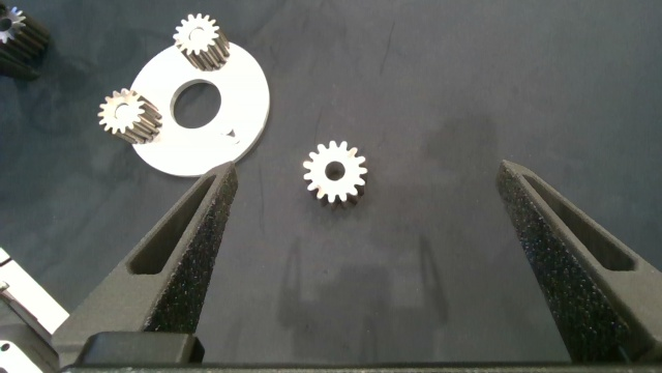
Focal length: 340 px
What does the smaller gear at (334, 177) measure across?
0.048 metres

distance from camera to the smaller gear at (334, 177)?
0.278 metres

